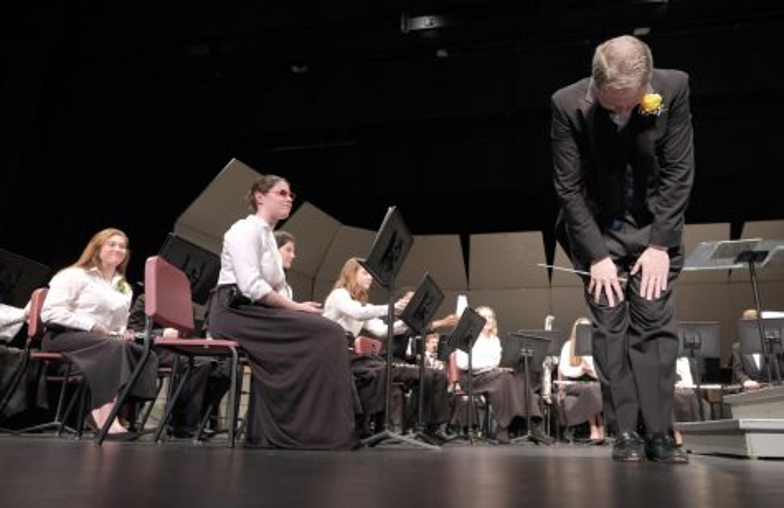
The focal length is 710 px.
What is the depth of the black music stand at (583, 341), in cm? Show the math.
Opposite edges: (583, 323), (583, 356)
Actual span ≈ 25.8 cm
Span in the image = 356 − 323 = 33 px
Distance from the camera = focal length × actual span ÷ span in the image = 710 × 25.8 ÷ 33 = 555.1 cm
